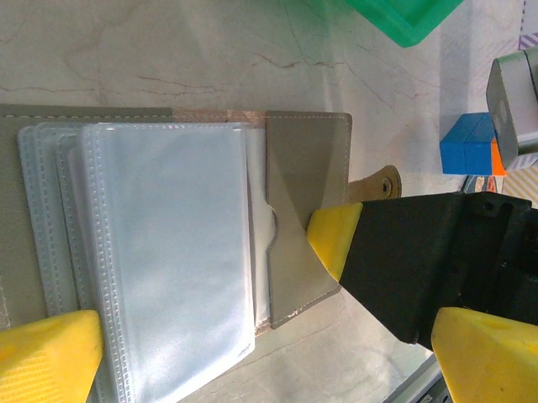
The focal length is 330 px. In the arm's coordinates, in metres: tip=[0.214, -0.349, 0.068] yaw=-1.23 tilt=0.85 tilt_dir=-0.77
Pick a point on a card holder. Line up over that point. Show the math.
Card holder: pixel (307, 168)
Where the gripper would land: (202, 296)
Gap right in the picture ≈ 0.072 m
Gap up in the picture ≈ 0.044 m
Picture right, in the arm's axes = (cos(yaw), sin(yaw)) = (cos(-1.23), sin(-1.23)) = (0.334, -0.942)
Picture up, in the arm's axes = (-sin(yaw), cos(yaw)) = (0.942, 0.334)
Move = gap right × picture right + gap up × picture up = 0.072 × (0.334, -0.942) + 0.044 × (0.942, 0.334) = (0.065, -0.053) m
Goal = tip + move = (0.214, -0.349) + (0.065, -0.053) = (0.279, -0.402) m
Distance to move = √(0.065² + (-0.053)²) = 0.084 m
Lined up before the move (within 0.02 m)? 0.084 ≥ 0.02, so no
